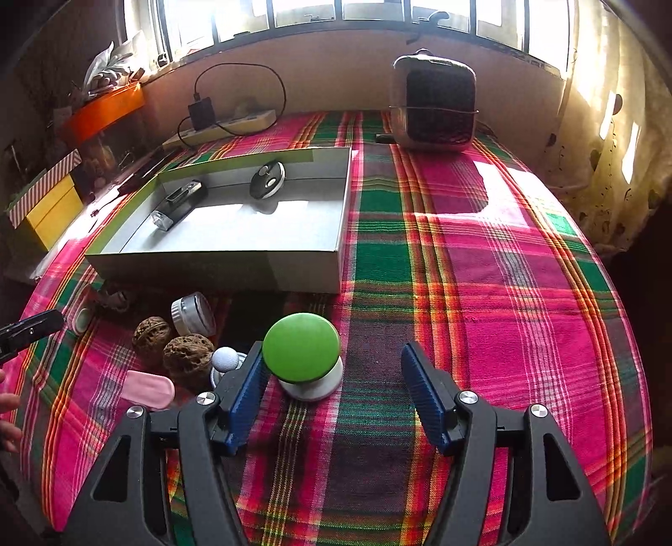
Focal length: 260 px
Is the spot at (163,394) nearer to the camera than the spot at (153,149), or the other way round? Return JSON.
Answer:
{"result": "spot at (163,394)"}
I'd like to know which is nearer the camera: the spot at (342,98) or the spot at (298,303). Return JSON.
Answer:
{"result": "spot at (298,303)"}
What's the camera's distance to the spot at (318,166) (metres)? Return JSON.
Answer:
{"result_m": 0.240}
How much distance separates the camera from the spot at (389,426) (metres)? Return JSON.
Answer:
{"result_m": 0.105}
How far away from the viewer does the spot at (172,338) sit (metres)? Return JSON.
Answer:
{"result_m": 0.131}
What is the true 3D distance from the spot at (298,303) to the spot at (153,149) (metres)? Return JSON.
Answer:
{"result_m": 0.700}
how far between the spot at (342,98) and the spot at (172,338)
(in metres) Return JSON.
Answer:
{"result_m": 0.551}
